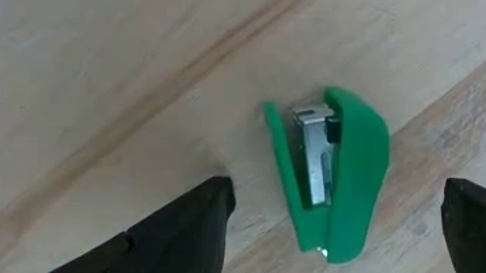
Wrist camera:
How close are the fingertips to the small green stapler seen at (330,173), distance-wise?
1.5 centimeters
